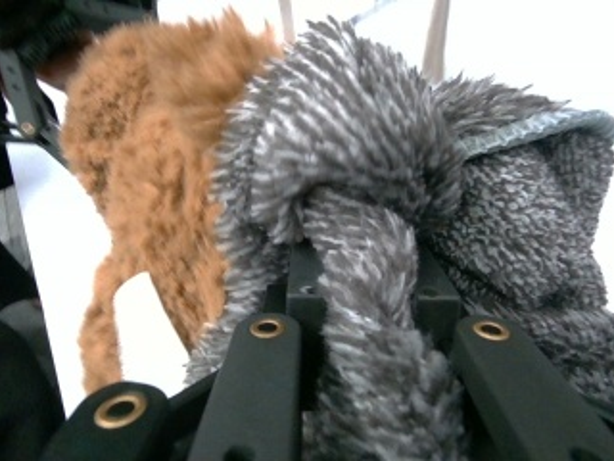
[request] The spot at (595,25) — depth? Measure in inches. Round it. Say it as you would aloud.
[reply] twelve inches
[request] What depth does the camera see the spot at (47,58) at? Measure in inches. Round it. Say it as you would aloud.
[reply] ten inches
[request] how far away is the spot at (41,273) from the camera in this shot
Measure in inches. Round it. Say it as you would aloud.
[reply] thirteen inches
[request] The spot at (570,321) — depth? Measure in inches. Round it. Say it as you would aloud.
[reply] three inches
[request] I need the actual distance from the spot at (47,58) to the spot at (365,377), not the on-screen one. Measure in inches. Round it. Say it as you would aloud.
[reply] eleven inches
[request] Guess how far the spot at (365,377) is from the lens. Measure in inches. Round it. Say it as you would aloud.
[reply] three inches
